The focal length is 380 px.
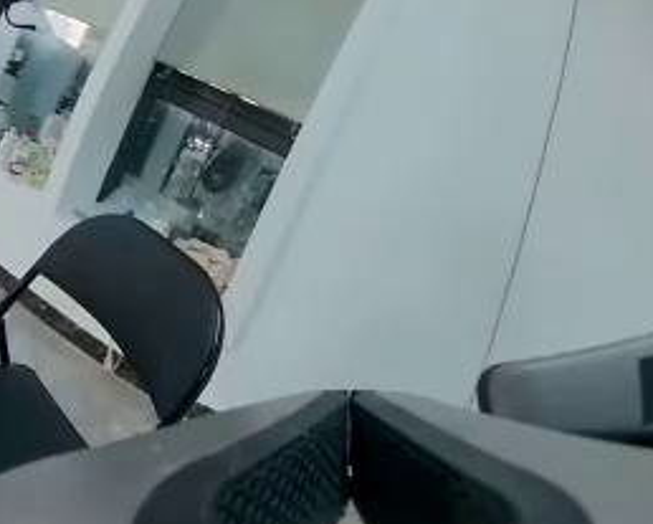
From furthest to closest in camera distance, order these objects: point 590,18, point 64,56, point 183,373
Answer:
1. point 64,56
2. point 590,18
3. point 183,373

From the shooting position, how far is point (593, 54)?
1.06 metres

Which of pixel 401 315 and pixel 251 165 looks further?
pixel 251 165

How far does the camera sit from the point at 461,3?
1.08 metres

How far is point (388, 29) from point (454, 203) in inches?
24.82

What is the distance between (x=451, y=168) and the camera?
3.853ft

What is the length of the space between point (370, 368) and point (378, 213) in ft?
1.72

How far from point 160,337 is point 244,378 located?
82.7 cm

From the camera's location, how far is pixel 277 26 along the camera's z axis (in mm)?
1306

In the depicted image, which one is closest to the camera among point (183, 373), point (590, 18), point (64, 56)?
point (183, 373)

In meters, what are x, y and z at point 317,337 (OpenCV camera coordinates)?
(-0.030, 0.258, 1.300)

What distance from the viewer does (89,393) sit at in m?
1.23

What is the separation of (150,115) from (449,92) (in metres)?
1.29

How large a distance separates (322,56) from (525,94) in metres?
0.75

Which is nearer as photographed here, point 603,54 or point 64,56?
point 603,54

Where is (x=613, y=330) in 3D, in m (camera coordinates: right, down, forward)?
(1.035, 0.280, 1.204)

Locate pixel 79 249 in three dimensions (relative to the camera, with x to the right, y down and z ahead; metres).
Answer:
(-0.465, -0.013, 0.660)

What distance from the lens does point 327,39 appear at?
1294mm

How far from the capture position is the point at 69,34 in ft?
4.93

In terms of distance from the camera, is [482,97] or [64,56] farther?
[64,56]

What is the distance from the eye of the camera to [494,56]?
1.10m

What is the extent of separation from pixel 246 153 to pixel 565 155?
48.33 inches

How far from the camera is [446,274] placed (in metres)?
1.23
